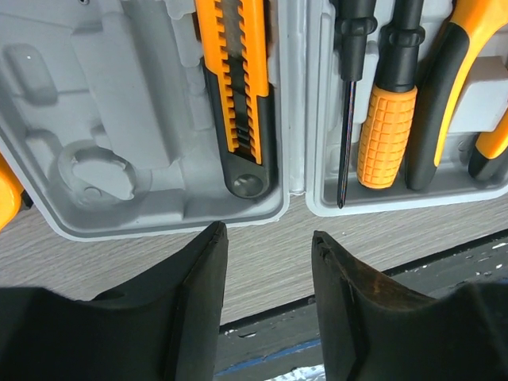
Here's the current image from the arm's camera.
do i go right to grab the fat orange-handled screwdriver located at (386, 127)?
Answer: yep
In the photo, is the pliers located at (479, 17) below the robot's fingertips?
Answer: Nope.
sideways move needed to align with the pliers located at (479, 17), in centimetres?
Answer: Around 8.0 cm to the right.
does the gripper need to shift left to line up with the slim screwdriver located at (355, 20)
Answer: nope
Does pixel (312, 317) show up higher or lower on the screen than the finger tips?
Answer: Pixel (312, 317) is lower in the image.
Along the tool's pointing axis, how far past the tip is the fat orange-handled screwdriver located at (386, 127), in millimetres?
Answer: Still 38 mm.
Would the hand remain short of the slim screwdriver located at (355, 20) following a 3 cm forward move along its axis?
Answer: yep
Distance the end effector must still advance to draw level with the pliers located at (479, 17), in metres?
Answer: Estimated 0.049 m.
